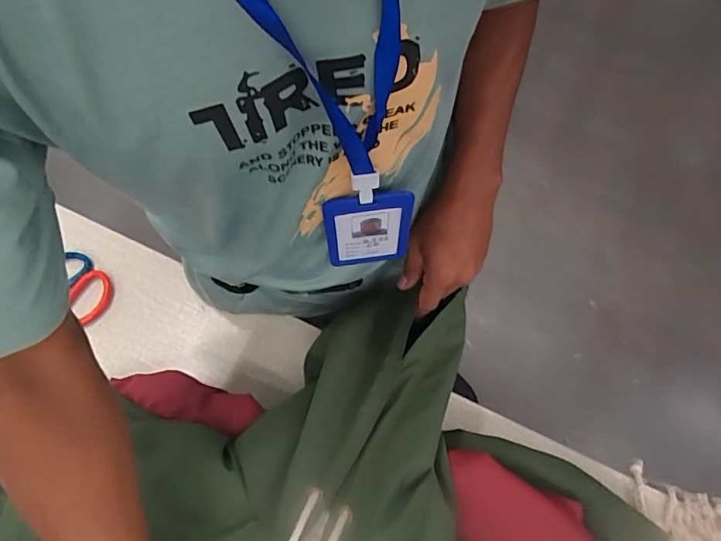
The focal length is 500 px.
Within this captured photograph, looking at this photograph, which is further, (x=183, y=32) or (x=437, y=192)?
(x=437, y=192)

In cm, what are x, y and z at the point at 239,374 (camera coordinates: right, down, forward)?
(-14.4, 12.4, 59.0)

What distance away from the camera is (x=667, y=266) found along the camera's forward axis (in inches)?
55.23

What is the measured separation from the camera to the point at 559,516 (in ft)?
1.505

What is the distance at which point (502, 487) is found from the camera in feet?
1.550

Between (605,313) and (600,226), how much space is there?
0.272 meters

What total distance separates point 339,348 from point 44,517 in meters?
0.276

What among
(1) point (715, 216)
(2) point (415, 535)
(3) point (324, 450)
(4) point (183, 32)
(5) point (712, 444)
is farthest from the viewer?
(1) point (715, 216)

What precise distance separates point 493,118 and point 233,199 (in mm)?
255

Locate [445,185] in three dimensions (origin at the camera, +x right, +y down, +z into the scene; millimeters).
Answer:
(80, -80, 465)

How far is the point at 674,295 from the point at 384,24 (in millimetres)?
1440

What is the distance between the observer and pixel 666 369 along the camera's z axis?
1341 mm

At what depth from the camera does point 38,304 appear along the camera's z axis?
295 millimetres

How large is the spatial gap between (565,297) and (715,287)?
40.7 centimetres

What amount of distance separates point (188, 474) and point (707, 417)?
135.7 centimetres

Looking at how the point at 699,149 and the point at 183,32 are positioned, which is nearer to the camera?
the point at 183,32

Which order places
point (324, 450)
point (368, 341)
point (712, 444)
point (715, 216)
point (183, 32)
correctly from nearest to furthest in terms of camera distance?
point (183, 32), point (324, 450), point (368, 341), point (712, 444), point (715, 216)

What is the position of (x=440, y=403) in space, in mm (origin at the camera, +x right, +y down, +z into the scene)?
(80, 133, 494)

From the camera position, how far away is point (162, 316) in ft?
2.036

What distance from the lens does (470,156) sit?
1.486 feet

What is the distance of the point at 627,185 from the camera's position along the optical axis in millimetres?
1596

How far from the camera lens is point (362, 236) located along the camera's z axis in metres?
0.416

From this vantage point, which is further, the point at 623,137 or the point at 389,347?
the point at 623,137
